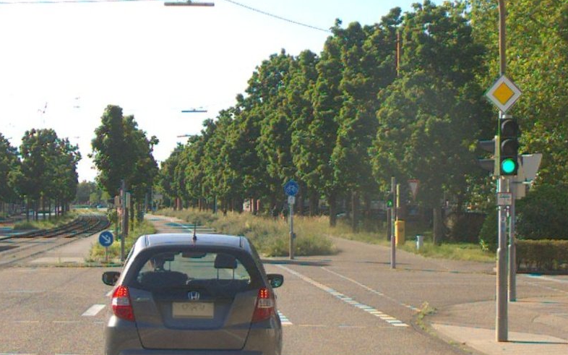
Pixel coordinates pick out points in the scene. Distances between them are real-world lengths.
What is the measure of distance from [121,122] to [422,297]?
2927 centimetres

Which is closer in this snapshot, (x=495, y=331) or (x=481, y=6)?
(x=495, y=331)

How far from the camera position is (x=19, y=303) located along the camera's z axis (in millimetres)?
24156

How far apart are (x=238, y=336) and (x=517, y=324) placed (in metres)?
10.7

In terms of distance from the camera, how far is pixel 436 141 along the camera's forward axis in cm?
5242

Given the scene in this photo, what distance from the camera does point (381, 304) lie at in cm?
2561

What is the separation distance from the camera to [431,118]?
50.6 metres

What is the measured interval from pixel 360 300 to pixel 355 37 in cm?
5192

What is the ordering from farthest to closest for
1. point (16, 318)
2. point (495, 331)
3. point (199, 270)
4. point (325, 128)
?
point (325, 128) → point (16, 318) → point (495, 331) → point (199, 270)

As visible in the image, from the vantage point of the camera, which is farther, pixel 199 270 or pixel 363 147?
pixel 363 147

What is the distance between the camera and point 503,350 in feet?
53.3

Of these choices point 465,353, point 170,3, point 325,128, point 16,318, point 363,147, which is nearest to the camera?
point 465,353

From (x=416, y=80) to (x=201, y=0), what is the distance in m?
17.1

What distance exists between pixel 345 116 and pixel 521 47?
12.4 metres

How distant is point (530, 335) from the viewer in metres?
18.0

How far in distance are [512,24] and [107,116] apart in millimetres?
20783

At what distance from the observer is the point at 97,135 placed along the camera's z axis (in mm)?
55004

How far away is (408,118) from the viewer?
172 feet

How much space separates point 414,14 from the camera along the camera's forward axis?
54552mm

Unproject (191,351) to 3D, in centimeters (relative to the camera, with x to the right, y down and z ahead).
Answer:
(-81, 145, 1015)

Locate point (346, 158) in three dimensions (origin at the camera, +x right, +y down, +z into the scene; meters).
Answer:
(3.46, -0.98, 64.92)

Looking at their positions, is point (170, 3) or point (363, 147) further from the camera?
point (363, 147)

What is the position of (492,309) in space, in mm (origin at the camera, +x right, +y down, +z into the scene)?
(4191, 2536, 23669)
